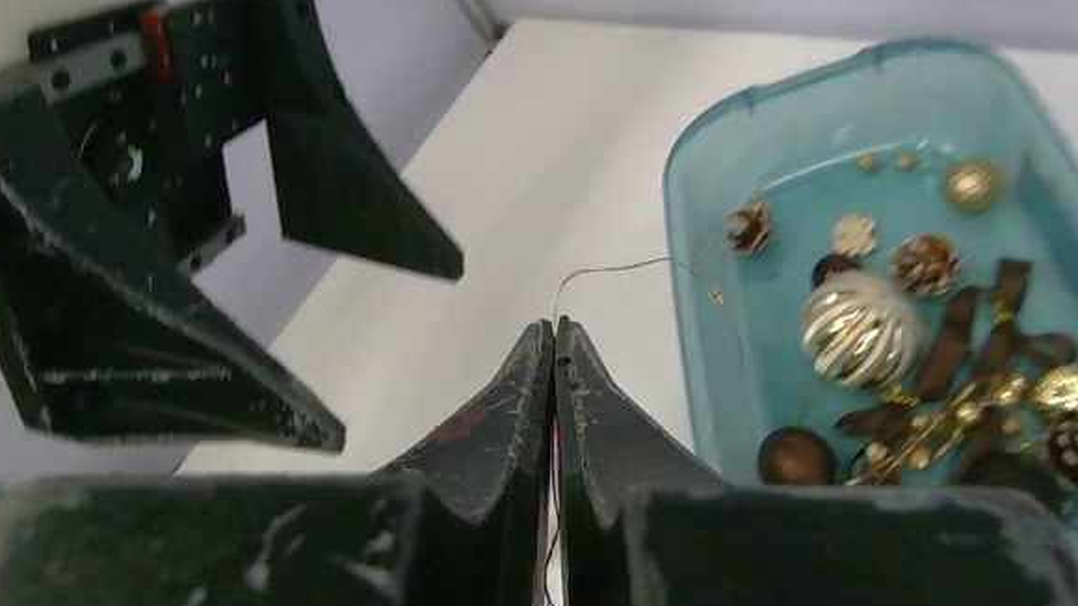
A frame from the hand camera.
If every pixel's y were replaced by height minus y, which side would the gold glitter ball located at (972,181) land on, right or left?
right
Measured horizontally, which side edge of the photo is a longer distance from the gold glitter ball: left or right?
left
In normalised coordinates running from -1 at the left edge to +1 at the right edge, is the teal tray located at (783,144)'s horizontal coordinate negative or positive?
positive
Suppose the image is mirrored so that its top and bottom trade places. Is the teal tray located at (783,144) then on the left or right side?
right
